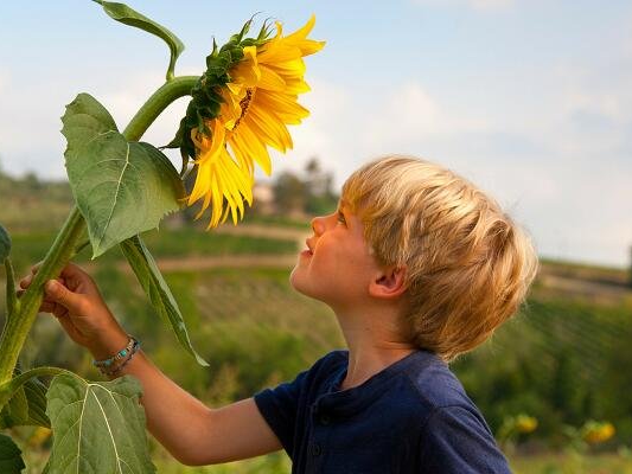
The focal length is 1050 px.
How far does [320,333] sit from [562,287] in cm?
1786

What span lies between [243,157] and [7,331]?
0.37 m

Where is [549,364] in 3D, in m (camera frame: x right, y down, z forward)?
(8.19, 4.47, 36.62)

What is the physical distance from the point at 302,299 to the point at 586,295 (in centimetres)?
1516

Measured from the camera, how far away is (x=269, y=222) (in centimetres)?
4960

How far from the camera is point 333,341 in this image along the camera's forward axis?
35.0 meters

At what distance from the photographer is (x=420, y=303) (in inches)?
59.7

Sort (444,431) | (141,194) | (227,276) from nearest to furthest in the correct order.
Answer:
(141,194) < (444,431) < (227,276)

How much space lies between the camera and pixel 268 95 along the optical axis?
4.35 ft

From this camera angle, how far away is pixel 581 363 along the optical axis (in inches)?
1559

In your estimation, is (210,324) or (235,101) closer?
(235,101)

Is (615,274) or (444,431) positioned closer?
(444,431)

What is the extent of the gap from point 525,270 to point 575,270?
5398 cm

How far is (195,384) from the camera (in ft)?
63.8

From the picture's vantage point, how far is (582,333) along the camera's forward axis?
42.9 metres

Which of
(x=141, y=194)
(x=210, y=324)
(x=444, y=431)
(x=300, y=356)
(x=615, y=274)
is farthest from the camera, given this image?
(x=615, y=274)

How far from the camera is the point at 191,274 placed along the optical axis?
41.4 meters

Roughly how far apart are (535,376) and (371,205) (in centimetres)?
3013

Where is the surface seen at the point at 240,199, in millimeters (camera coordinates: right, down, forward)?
(-98, -48, 1358)

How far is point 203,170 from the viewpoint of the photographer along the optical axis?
1262 mm

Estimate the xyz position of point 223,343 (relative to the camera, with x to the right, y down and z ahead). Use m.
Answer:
(-2.34, 2.69, 26.75)

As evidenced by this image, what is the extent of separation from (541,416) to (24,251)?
13.3 metres
